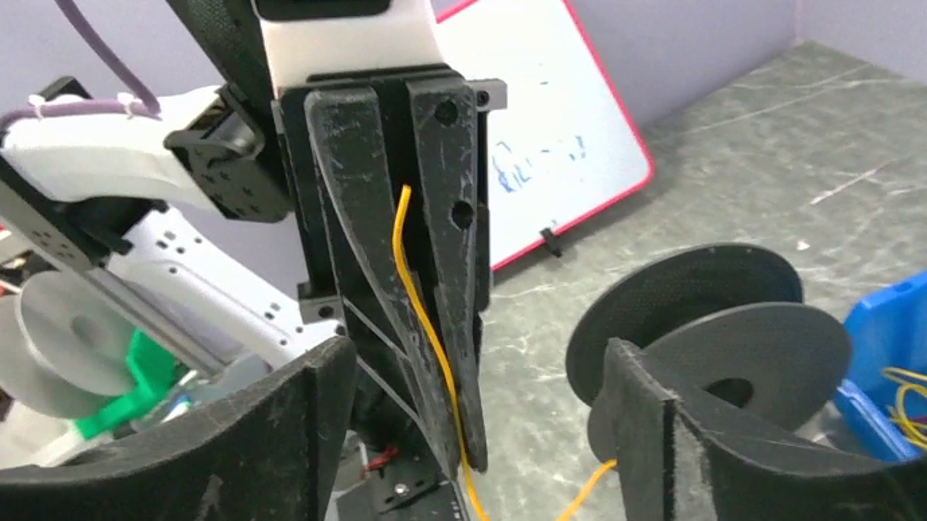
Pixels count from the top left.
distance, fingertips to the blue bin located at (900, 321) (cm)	42
